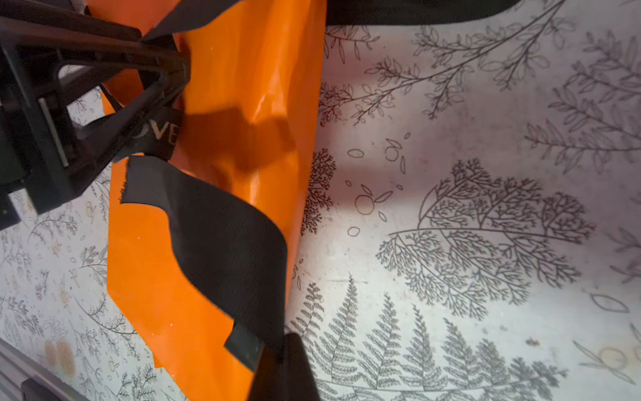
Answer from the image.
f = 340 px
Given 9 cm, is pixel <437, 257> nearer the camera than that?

No

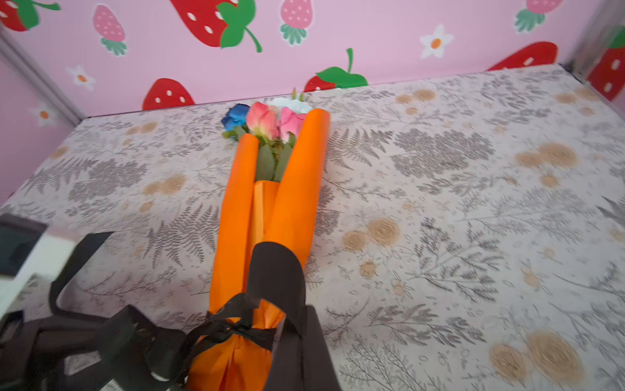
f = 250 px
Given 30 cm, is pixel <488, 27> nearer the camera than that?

No

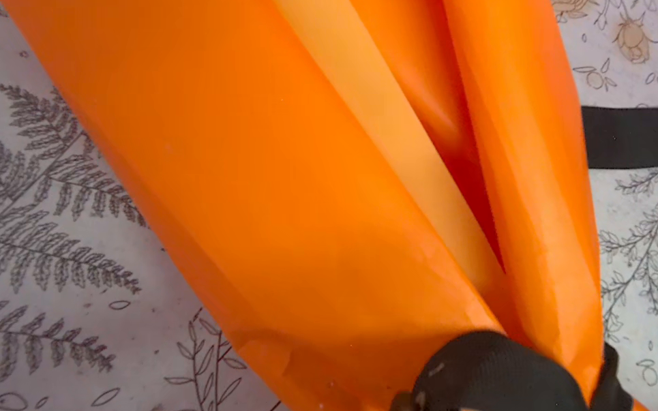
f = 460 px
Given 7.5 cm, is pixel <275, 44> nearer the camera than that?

No

